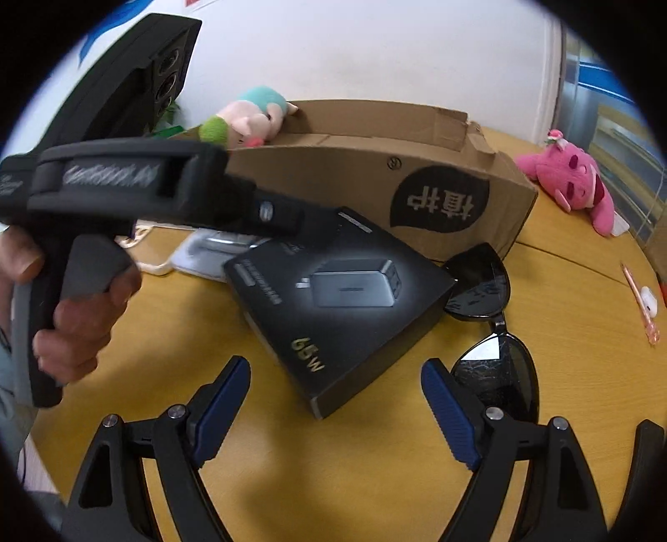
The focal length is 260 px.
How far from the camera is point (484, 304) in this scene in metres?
0.141

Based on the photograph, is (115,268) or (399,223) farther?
(399,223)

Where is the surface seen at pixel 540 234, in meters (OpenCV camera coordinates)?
(0.251, -0.066, 0.234)

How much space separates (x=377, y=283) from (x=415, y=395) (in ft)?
0.224

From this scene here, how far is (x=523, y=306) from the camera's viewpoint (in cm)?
16.9

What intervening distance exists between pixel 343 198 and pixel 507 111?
95.8 centimetres

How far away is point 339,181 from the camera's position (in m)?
0.171

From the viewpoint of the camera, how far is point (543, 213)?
0.271 metres

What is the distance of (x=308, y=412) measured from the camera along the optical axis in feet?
0.422

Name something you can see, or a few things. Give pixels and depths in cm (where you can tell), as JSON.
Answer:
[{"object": "sunglasses", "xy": [495, 335], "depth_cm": 12.4}, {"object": "desk", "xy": [563, 355]}, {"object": "earbud case", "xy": [649, 299]}, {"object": "charger box", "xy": [342, 300], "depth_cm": 12.4}, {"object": "cardboard box", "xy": [375, 175], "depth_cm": 16.0}]

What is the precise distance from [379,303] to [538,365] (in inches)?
5.25

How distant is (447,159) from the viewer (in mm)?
352

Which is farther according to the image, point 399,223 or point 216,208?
point 399,223

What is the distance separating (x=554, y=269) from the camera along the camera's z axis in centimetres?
19.5

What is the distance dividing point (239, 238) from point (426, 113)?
15.98 inches

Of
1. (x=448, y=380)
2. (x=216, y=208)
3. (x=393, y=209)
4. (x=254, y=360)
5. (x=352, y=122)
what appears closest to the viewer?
(x=216, y=208)

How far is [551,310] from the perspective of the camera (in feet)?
0.537

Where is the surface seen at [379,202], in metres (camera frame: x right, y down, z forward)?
(0.032, -0.062, 0.175)
